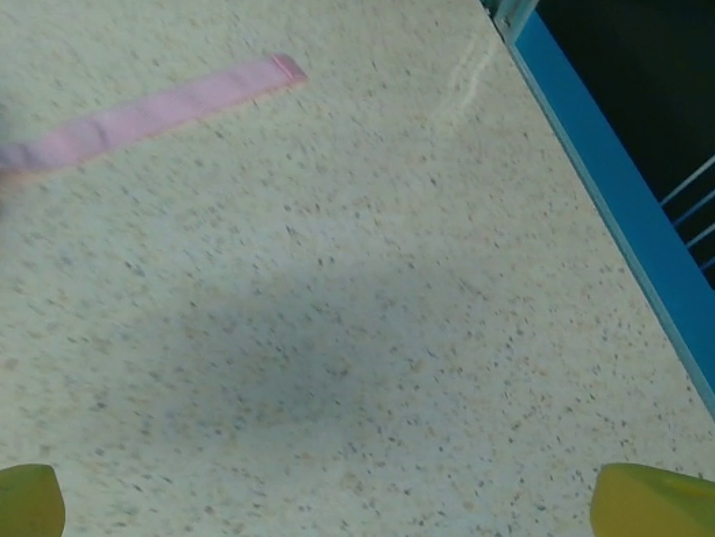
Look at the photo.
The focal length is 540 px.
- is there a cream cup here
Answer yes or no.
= No.
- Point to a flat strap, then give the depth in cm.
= (139, 112), 31.8 centimetres
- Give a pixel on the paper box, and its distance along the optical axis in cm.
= No paper box visible.
